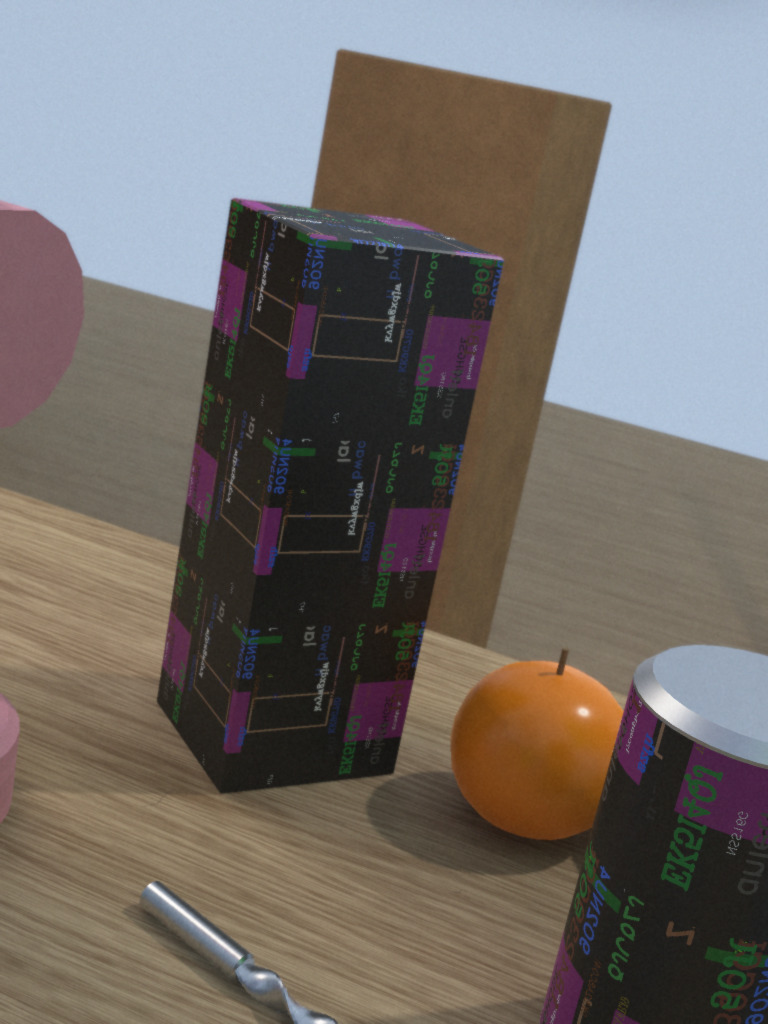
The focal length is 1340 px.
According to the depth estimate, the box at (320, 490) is 455 mm from the camera.
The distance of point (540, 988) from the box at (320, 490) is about 175 mm.
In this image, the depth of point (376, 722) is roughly 506 mm.
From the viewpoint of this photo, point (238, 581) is 469 mm away.
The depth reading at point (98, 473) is 3359 mm.
